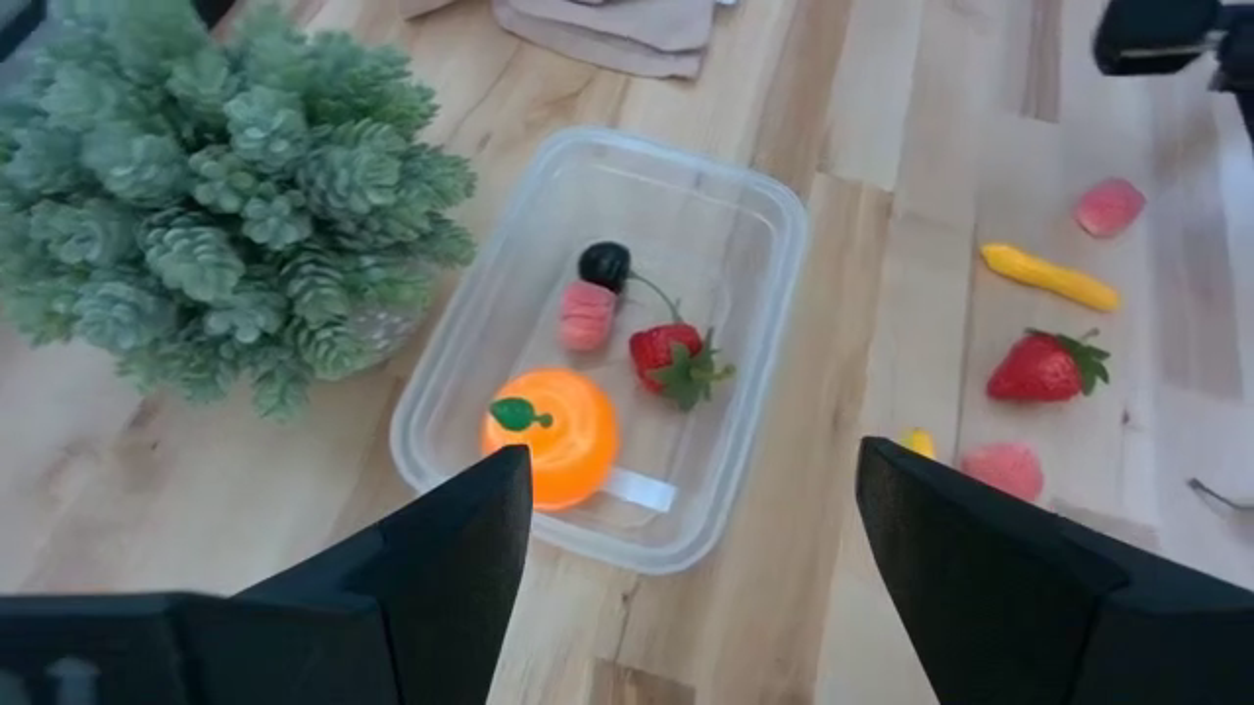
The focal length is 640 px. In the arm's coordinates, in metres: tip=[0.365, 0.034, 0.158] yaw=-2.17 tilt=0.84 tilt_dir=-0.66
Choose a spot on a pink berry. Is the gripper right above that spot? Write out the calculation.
Pink berry: at (1004, 463)
Where the gripper would land: (635, 597)
Offset right in the picture: about 0.151 m
Offset up in the picture: about 0.049 m
Picture right, in the arm's axes = (cos(yaw), sin(yaw)) = (cos(-2.17), sin(-2.17)) = (-0.564, -0.826)
Picture up, in the arm's axes = (-sin(yaw), cos(yaw)) = (0.826, -0.564)
Move = offset right * picture right + offset up * picture up = 0.151 * (-0.564, -0.826) + 0.049 * (0.826, -0.564) = (-0.045, -0.152) m
New position = tip + move = (0.365, 0.034) + (-0.045, -0.152) = (0.320, -0.118) m
Length of the move = sqrt((-0.045)^2 + (-0.152)^2) = 0.159 m
Lined up (within 0.02 m)? 0.159 >= 0.02, so no
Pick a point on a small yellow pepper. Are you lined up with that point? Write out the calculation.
Small yellow pepper: at (1008, 261)
Where the gripper would land: (635, 597)
Offset right in the picture: about 0.186 m
Offset up in the picture: about 0.156 m
Picture right, in the arm's axes = (cos(yaw), sin(yaw)) = (cos(-2.17), sin(-2.17)) = (-0.564, -0.826)
Picture up, in the arm's axes = (-sin(yaw), cos(yaw)) = (0.826, -0.564)
Move = offset right * picture right + offset up * picture up = 0.186 * (-0.564, -0.826) + 0.156 * (0.826, -0.564) = (0.024, -0.242) m
New position = tip + move = (0.365, 0.034) + (0.024, -0.242) = (0.389, -0.208) m
Length of the move = sqrt(0.024^2 + (-0.242)^2) = 0.243 m
Lined up (within 0.02 m)? 0.243 >= 0.02, so no
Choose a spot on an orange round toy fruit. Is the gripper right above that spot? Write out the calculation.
Orange round toy fruit: at (551, 414)
Where the gripper would land: (635, 597)
Offset right in the picture: about -0.033 m
Offset up in the picture: about 0.056 m
Picture right, in the arm's axes = (cos(yaw), sin(yaw)) = (cos(-2.17), sin(-2.17)) = (-0.564, -0.826)
Picture up, in the arm's axes = (-sin(yaw), cos(yaw)) = (0.826, -0.564)
Move = offset right * picture right + offset up * picture up = -0.033 * (-0.564, -0.826) + 0.056 * (0.826, -0.564) = (0.065, -0.004) m
New position = tip + move = (0.365, 0.034) + (0.065, -0.004) = (0.430, 0.030) m
Length of the move = sqrt(0.065^2 + (-0.004)^2) = 0.065 m
Lined up (within 0.02 m)? 0.065 >= 0.02, so no
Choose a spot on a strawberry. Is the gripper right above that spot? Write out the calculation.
Strawberry: at (1051, 369)
Where the gripper would land: (635, 597)
Offset right in the picture: about 0.178 m
Offset up in the picture: about 0.089 m
Picture right, in the arm's axes = (cos(yaw), sin(yaw)) = (cos(-2.17), sin(-2.17)) = (-0.564, -0.826)
Picture up, in the arm's axes = (-sin(yaw), cos(yaw)) = (0.826, -0.564)
Move = offset right * picture right + offset up * picture up = 0.178 * (-0.564, -0.826) + 0.089 * (0.826, -0.564) = (-0.027, -0.197) m
New position = tip + move = (0.365, 0.034) + (-0.027, -0.197) = (0.338, -0.163) m
Length of the move = sqrt((-0.027)^2 + (-0.197)^2) = 0.199 m
Lined up (within 0.02 m)? 0.199 >= 0.02, so no
